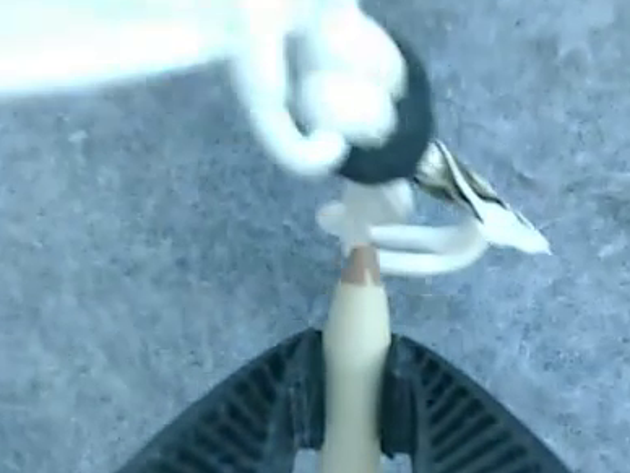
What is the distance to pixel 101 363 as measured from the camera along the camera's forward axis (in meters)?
0.24

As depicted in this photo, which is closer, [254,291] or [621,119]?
[621,119]

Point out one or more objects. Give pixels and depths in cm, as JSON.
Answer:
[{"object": "pencil", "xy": [351, 298], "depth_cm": 12.8}]

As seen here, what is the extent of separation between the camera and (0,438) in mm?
244

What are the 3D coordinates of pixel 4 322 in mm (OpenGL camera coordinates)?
(-99, -27, -250)

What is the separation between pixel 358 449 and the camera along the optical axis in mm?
123

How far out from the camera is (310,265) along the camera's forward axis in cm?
22.1

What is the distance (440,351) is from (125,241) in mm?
106

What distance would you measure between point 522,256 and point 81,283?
138 millimetres

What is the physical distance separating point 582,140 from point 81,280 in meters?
0.16

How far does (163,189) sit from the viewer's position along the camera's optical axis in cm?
24.0

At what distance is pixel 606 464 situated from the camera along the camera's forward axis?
18.9 centimetres

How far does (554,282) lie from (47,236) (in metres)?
0.16

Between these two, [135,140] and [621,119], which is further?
[135,140]

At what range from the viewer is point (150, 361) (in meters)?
0.23

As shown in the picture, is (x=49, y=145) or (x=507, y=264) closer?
(x=507, y=264)

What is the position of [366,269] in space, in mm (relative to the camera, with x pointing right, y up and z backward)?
(9, -6, -131)

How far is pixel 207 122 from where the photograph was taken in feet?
0.79
